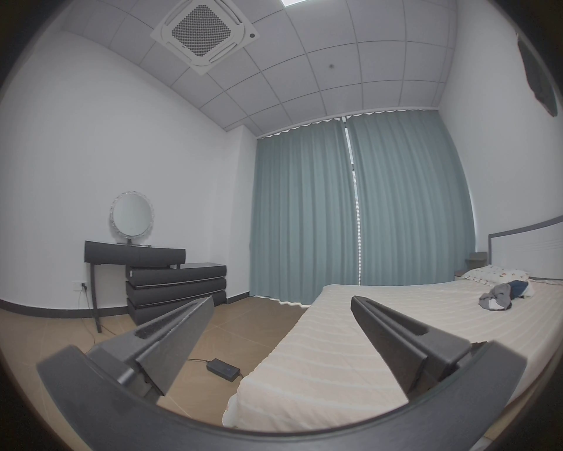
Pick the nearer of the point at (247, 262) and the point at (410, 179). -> the point at (410, 179)
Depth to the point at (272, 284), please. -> 2.23 m
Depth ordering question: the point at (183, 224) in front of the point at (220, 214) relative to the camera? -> yes
